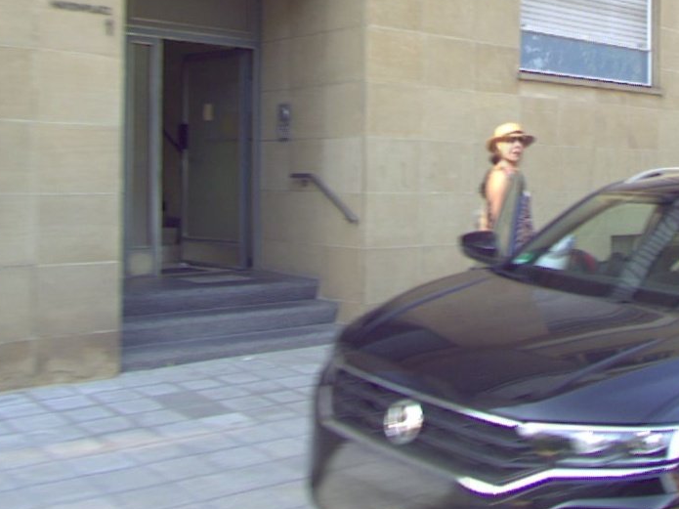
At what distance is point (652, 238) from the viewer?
5005 millimetres

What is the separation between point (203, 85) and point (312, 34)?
1763mm

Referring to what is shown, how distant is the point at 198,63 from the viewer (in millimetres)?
9852

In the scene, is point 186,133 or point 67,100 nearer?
point 67,100

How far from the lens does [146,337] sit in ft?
24.1

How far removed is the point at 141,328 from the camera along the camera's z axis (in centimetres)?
730

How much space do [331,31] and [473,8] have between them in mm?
1387

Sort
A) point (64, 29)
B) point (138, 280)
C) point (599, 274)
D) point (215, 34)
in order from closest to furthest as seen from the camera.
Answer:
point (599, 274), point (64, 29), point (138, 280), point (215, 34)

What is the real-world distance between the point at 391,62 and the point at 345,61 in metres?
0.40

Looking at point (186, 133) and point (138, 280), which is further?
point (186, 133)

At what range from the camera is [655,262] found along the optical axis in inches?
200

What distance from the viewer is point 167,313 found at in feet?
24.7

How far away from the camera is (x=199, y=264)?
9666 millimetres

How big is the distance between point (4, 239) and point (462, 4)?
453cm

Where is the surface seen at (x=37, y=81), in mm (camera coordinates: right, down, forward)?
(-1951, -1084, 6361)

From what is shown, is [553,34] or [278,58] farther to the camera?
[553,34]

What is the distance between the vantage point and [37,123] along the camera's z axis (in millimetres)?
6365

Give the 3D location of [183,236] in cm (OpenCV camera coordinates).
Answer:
(-157, -18, 999)

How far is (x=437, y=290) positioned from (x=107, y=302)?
3440 millimetres

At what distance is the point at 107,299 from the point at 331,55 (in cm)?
295

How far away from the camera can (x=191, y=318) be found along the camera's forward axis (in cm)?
756

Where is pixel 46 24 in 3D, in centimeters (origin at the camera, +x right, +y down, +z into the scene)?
(-190, -144, 633)

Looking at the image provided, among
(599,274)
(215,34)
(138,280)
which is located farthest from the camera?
(215,34)
